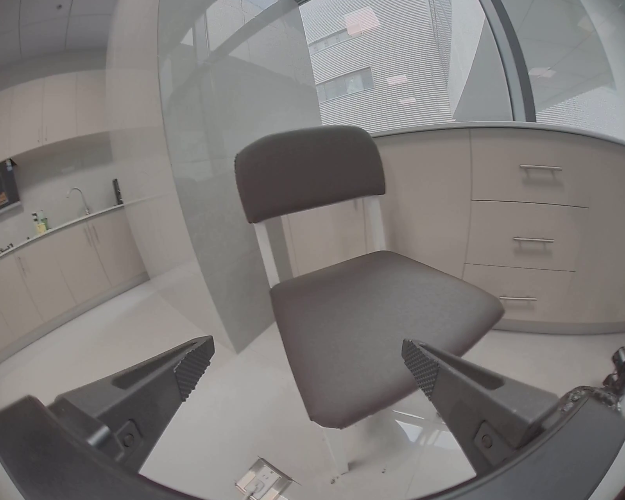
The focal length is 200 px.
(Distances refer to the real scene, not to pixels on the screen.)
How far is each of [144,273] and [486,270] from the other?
252.6 cm

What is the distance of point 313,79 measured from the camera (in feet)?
3.350

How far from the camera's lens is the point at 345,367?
9.86 inches

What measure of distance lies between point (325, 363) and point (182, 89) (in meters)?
0.819

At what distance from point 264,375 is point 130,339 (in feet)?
3.059

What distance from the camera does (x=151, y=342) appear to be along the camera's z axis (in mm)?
891

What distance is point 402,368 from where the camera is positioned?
231mm

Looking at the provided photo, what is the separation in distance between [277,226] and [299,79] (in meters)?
0.887

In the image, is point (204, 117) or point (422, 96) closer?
point (204, 117)

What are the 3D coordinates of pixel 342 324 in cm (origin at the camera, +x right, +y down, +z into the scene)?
(5.2, 12.5, 32.9)

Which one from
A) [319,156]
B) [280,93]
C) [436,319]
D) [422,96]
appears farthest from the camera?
[280,93]

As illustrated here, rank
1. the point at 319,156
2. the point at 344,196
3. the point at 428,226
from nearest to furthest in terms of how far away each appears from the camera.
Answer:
the point at 319,156 → the point at 344,196 → the point at 428,226

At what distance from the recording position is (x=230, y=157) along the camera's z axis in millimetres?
682

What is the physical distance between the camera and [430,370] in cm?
7.0

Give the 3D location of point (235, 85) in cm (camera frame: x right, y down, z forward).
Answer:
(-30.2, -65.3, 62.5)

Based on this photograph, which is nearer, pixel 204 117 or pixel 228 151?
pixel 204 117

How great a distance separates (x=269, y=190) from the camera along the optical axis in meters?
0.438

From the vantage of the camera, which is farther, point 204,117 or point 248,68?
point 248,68

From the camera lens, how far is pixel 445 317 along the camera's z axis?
0.290m

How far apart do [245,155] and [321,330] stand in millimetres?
386

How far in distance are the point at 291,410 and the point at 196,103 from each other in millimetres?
1072

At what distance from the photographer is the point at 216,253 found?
68.7 centimetres

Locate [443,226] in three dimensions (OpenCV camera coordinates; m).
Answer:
(0.448, -0.078, 0.617)
